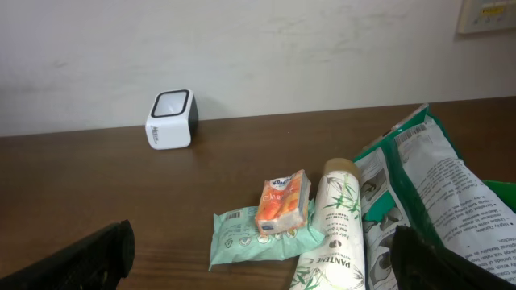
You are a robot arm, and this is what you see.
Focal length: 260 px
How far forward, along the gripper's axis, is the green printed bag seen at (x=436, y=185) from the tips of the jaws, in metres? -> 0.113 m or so.
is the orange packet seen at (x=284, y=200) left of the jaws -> No.
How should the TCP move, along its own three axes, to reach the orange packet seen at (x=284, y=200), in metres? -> Using the gripper's own axes, the move from the fingertips to the orange packet seen at (x=284, y=200) is 0.028 m to the right, 0.093 m down and 0.148 m forward.
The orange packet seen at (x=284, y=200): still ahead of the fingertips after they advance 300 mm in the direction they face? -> No.
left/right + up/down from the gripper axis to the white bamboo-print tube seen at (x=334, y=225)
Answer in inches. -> The gripper should go 3.1 in to the right and 4.3 in down.
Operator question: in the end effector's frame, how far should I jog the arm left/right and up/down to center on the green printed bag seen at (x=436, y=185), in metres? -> The alignment correction needed for the green printed bag seen at (x=436, y=185) in the gripper's frame is 0.151 m to the right and 0.051 m down.
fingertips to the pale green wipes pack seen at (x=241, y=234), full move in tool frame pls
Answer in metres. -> Using the gripper's own axes, the move from the fingertips to the pale green wipes pack seen at (x=241, y=234) is 0.016 m to the left, 0.130 m down and 0.140 m forward.
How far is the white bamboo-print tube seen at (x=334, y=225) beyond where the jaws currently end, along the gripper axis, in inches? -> Close to 5.1 in.
